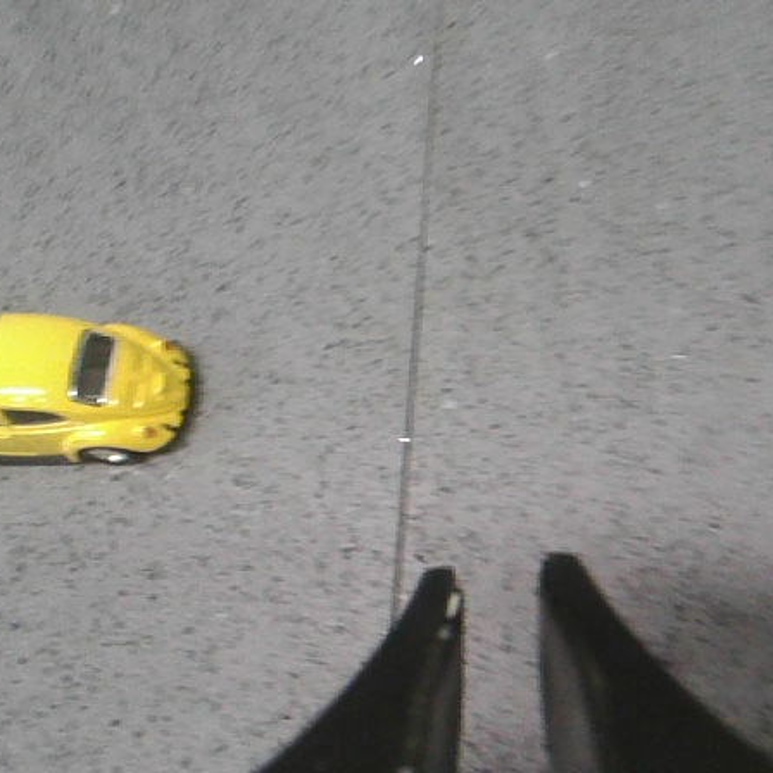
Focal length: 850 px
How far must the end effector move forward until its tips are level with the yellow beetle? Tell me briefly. That'd be 6.2 inches.
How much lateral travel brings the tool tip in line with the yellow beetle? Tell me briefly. 5.8 inches left, more or less.
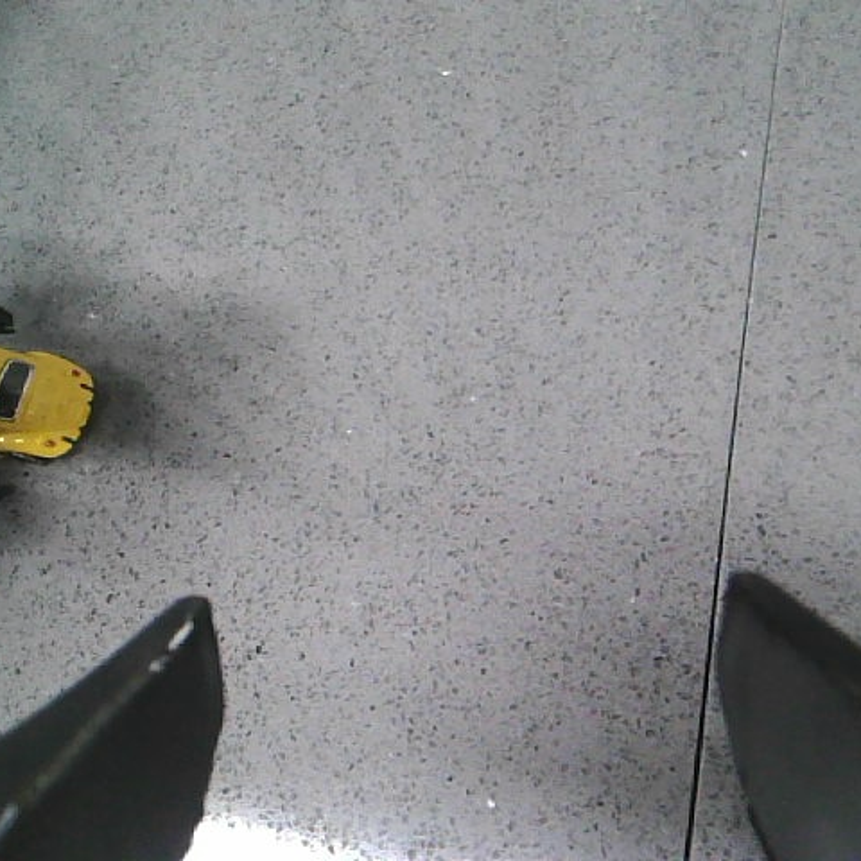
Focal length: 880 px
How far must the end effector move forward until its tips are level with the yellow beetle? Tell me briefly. That'd be 9.7 inches.
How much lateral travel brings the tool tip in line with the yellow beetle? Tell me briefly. 7.3 inches left, more or less.
